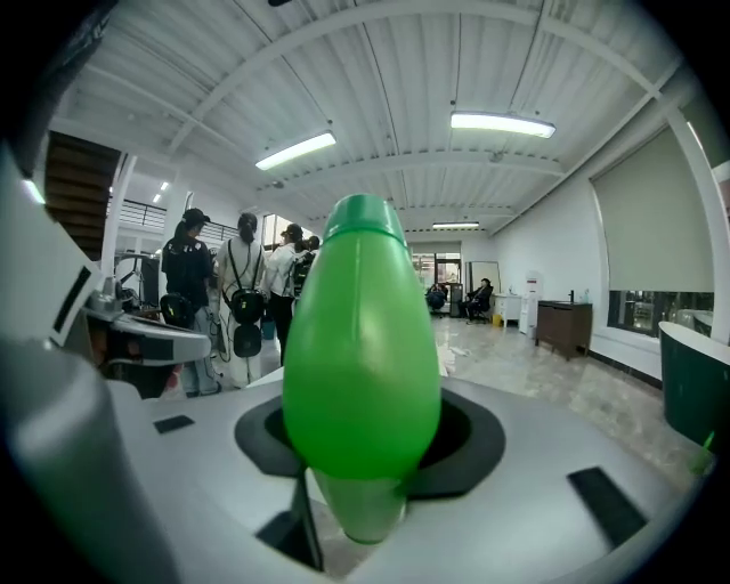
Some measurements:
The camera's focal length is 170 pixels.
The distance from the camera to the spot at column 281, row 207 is 3.72 m.
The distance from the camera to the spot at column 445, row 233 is 4.68 m.
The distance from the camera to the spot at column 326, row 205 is 3.95 m.
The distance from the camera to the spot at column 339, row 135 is 1.79 m.
